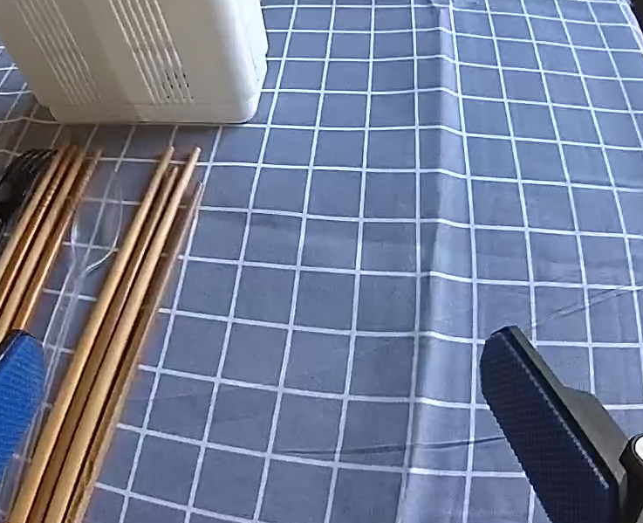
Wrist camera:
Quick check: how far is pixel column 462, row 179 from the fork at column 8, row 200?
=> Roughly 26 cm in a straight line.
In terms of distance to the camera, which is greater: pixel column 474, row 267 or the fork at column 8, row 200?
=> The farther one is the fork at column 8, row 200.
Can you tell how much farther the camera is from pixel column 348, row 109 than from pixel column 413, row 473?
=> Roughly 9 cm.
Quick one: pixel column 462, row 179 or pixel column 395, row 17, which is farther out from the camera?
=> Pixel column 395, row 17 is further.
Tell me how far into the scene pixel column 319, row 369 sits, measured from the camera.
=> I'd estimate 22 cm.
